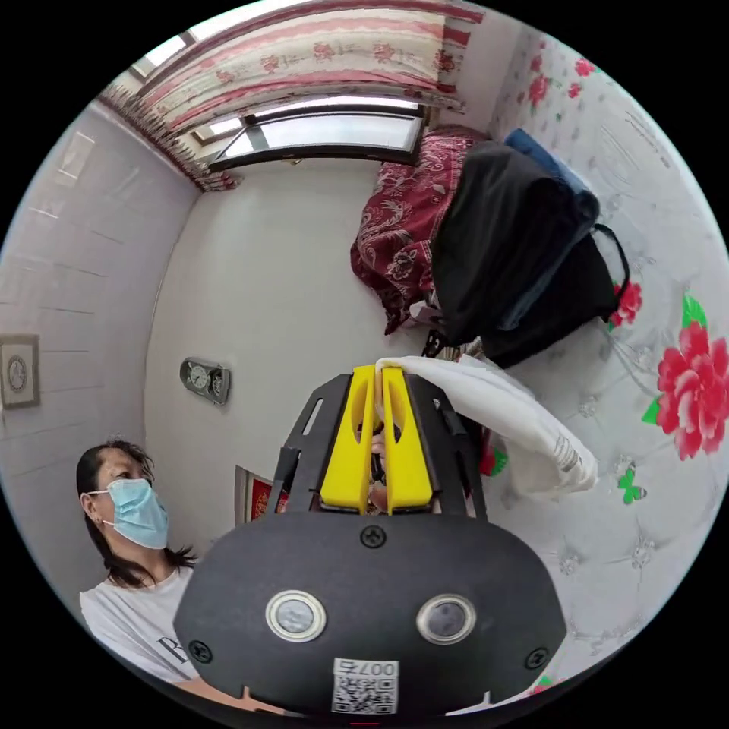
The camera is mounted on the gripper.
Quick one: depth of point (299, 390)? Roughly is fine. Roughly 148 centimetres from the viewpoint.
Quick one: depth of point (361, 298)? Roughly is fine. Roughly 138 centimetres from the viewpoint.
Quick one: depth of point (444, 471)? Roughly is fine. Roughly 6 centimetres from the viewpoint.
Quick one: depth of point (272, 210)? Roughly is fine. Roughly 140 centimetres from the viewpoint.
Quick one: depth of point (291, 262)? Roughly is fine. Roughly 142 centimetres from the viewpoint.
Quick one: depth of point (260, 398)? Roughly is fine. Roughly 154 centimetres from the viewpoint.
